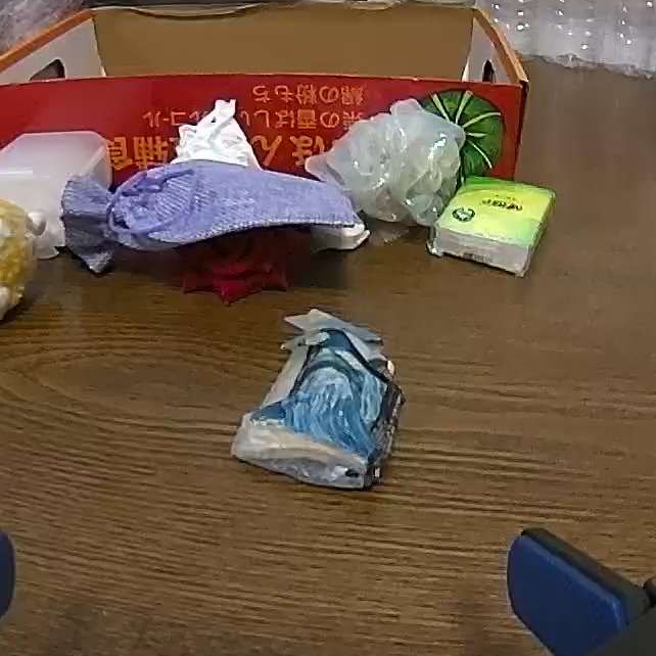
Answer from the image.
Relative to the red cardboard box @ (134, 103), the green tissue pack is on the right in the image.
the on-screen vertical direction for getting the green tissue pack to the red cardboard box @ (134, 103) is up
